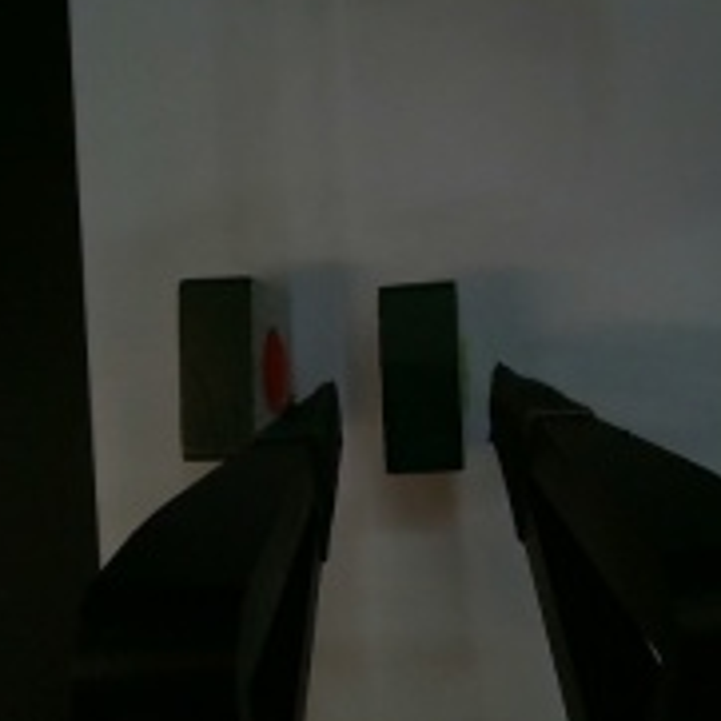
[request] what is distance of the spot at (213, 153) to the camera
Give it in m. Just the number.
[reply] 0.197
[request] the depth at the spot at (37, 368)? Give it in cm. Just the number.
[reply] 20.8
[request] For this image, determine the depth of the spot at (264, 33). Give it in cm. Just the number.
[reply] 19.4
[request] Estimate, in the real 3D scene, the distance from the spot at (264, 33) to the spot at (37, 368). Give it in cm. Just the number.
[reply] 11.0
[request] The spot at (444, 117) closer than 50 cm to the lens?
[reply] Yes.
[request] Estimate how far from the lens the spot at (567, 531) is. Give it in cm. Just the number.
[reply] 10.5
